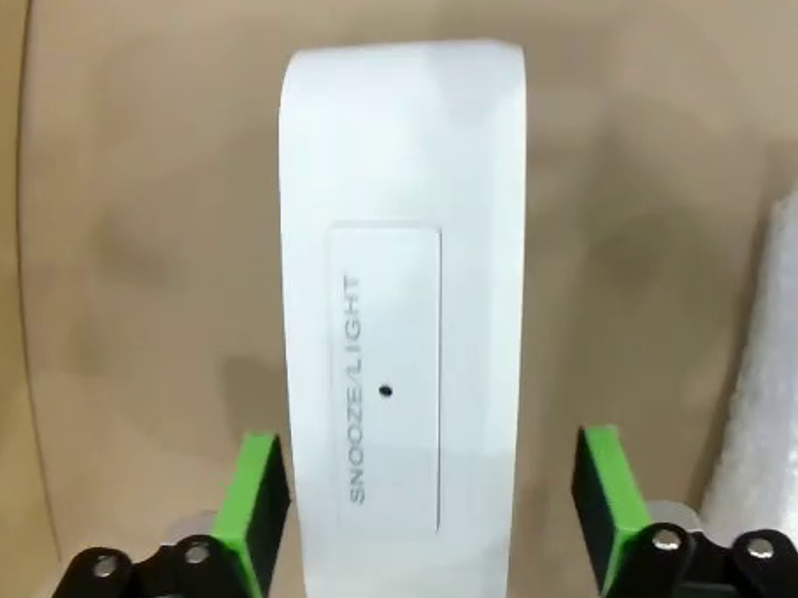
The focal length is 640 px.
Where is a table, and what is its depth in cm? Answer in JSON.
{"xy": [704, 49], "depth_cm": 17.7}
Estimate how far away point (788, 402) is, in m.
0.156
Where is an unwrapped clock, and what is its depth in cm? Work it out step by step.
Position in the image: (404, 192)
Edges: (285, 334), (520, 334)
Span in pixels = 520 - 285 = 235 px
True span: about 4.5 cm
Depth = focal length * true span / span in pixels = 640 * 4.5 / 235 = 12.3 cm
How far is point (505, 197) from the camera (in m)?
0.116
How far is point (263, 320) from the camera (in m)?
0.197
